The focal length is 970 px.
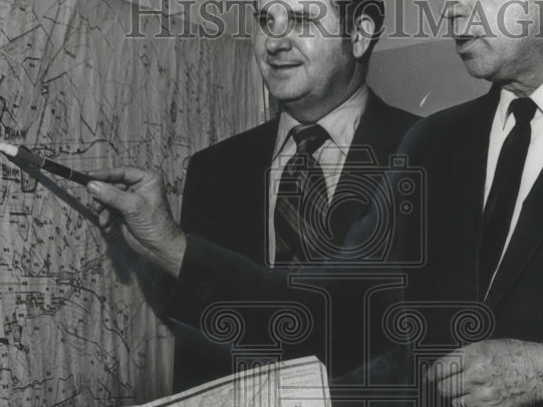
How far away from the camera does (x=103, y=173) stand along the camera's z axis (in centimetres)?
241

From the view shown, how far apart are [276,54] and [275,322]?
64 cm

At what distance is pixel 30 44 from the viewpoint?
2394 mm

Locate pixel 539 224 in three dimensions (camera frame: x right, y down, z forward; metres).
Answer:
(0.60, 0.05, 2.13)

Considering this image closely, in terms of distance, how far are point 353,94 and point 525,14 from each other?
1.44ft

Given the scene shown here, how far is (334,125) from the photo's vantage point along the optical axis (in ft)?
7.60

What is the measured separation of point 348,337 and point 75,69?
93 centimetres

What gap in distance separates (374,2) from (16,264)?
1067 millimetres

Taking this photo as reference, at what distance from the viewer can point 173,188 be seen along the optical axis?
2391mm

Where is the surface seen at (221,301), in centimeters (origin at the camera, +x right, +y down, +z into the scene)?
(-12, 24, 235)

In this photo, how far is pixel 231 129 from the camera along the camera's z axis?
2382mm

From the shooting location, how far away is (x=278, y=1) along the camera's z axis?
7.63ft

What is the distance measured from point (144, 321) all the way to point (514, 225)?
0.93 metres

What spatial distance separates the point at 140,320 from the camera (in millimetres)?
2415

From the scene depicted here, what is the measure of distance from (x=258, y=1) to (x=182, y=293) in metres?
0.73

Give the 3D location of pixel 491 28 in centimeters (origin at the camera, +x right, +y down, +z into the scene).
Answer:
(50, -40, 218)

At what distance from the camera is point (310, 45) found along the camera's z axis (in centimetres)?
231

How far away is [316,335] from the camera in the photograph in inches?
89.9
